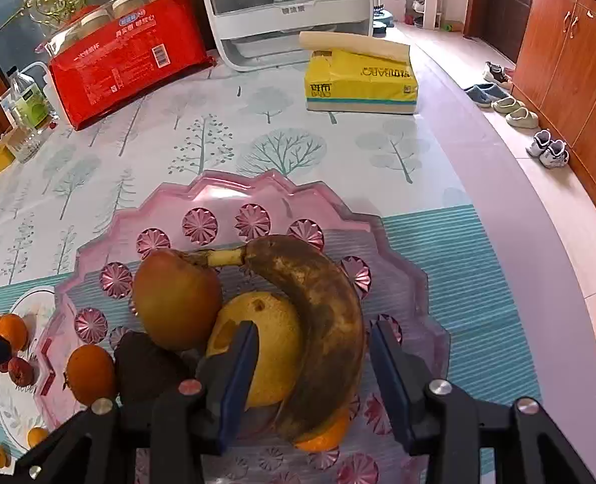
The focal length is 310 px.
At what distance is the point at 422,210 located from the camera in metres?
0.261

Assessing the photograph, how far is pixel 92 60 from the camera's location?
37.2cm

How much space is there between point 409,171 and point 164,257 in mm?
237

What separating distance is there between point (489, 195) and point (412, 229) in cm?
9.9

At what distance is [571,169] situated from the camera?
1150 mm

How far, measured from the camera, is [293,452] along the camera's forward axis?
16.2 cm

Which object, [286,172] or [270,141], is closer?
[286,172]

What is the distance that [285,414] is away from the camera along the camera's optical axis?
4.82 inches

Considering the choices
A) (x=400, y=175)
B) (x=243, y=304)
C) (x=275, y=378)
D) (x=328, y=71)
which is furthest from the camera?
(x=328, y=71)

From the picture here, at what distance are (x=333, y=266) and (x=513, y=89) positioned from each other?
218.6cm

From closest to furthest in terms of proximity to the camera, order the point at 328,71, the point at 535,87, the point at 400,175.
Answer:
the point at 400,175, the point at 328,71, the point at 535,87

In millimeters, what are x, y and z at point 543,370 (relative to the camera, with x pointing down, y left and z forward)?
(101, -193, 168)

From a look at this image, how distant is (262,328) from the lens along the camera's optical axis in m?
0.160

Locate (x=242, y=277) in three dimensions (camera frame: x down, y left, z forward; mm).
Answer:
(25, 40, 213)

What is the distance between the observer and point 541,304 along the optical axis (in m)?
0.197

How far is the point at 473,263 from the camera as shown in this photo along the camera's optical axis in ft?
0.744

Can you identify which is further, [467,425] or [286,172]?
[286,172]

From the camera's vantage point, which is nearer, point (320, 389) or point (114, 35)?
point (320, 389)

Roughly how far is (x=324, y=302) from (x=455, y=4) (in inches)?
129.82

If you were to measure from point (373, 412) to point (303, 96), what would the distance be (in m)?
0.372

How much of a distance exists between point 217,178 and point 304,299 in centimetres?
11.3

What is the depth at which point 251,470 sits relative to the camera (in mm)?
158

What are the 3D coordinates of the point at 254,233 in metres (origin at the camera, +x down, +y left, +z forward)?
(-0.006, 0.032, 0.224)
